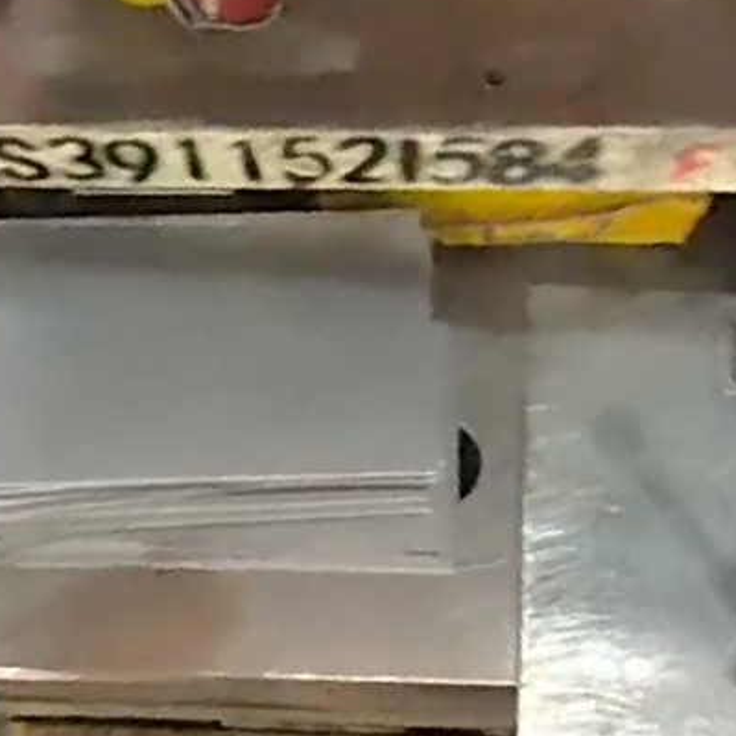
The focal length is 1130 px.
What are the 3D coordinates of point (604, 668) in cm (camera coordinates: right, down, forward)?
(11.2, 14.4, 53.3)

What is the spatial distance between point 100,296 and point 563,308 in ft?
0.787

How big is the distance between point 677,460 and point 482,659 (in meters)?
0.140

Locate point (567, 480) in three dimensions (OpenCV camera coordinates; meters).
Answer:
(0.099, 0.057, 0.564)

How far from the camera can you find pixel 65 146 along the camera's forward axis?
1.643 feet

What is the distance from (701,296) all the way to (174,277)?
270 millimetres

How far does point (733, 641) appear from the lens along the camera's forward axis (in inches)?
21.12

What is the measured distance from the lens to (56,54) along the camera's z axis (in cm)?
50.4

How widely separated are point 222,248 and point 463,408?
0.146m

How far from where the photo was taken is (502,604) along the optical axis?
0.535m

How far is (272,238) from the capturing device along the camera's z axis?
539mm

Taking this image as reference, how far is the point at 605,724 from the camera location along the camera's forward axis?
1.717 feet

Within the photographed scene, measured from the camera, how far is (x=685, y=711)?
0.527 m

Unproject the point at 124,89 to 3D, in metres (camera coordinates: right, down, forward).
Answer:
(-0.106, -0.119, 0.500)

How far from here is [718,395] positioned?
57.6 cm

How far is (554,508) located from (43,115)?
0.979ft

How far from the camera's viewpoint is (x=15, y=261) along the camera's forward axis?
1.628ft
